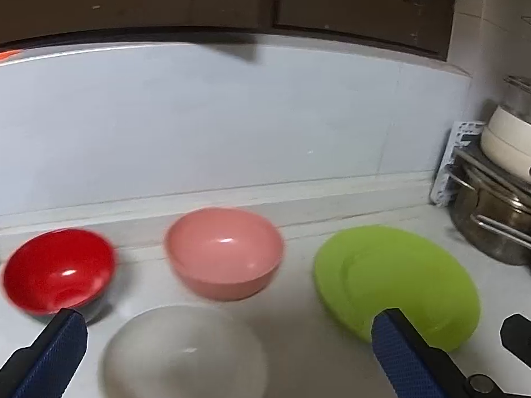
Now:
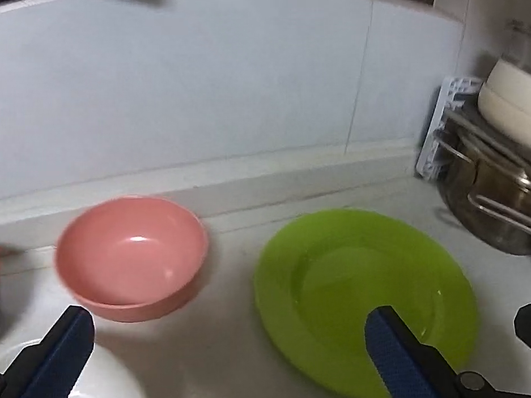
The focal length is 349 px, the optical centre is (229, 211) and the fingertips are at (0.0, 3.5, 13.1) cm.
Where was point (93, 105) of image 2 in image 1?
[194, 133]
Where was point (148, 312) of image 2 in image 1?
[235, 295]
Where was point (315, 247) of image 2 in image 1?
[357, 254]
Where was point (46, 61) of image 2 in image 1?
[161, 94]
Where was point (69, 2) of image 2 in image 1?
[185, 50]
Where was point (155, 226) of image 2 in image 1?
[241, 231]
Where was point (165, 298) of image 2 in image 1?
[248, 284]
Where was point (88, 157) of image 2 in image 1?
[182, 174]
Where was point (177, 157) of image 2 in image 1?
[252, 180]
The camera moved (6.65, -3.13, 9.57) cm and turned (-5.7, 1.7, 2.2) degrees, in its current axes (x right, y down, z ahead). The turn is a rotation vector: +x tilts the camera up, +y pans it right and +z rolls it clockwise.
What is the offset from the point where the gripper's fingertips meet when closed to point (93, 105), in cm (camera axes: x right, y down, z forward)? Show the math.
Match in image 1: (194, 133)
Lens distortion: too large to triangulate
Depth ~ 28.5 cm
Right of the camera ~ -12.2 cm
Down from the camera ~ -9.5 cm
From the fingertips = (right, down, depth) - fingertips = (-12.2, -9.5, 28.5) - (0.0, 3.5, 13.1) = (-12.2, -13.0, 15.4) cm
Between the fingers? no
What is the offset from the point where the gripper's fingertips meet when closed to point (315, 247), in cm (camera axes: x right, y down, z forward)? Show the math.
Match in image 1: (357, 254)
Lens distortion: small
Without the rotation = (357, 254) rotated by (5.7, -1.7, -2.2) degrees = (345, 214)
Disparity in y = 214 - 247 = -33 px
Pixels from centre = 214 - 211 = 3 px
Depth = (focal length * move down - pixels from centre * move ahead) / disparity = (349 * (-3.13) - 3 * 9.57) / (-33) = (-1092.37 - 28.71) / (-33) = -1121.08 / (-33) = 34.0 cm
Right of the camera ~ 8.6 cm
Down from the camera ~ 3.5 cm
From the fingertips = (right, down, depth) - fingertips = (8.6, 3.5, 34.0) - (0.0, 3.5, 13.1) = (8.6, 0.0, 20.9) cm
Between the fingers? no
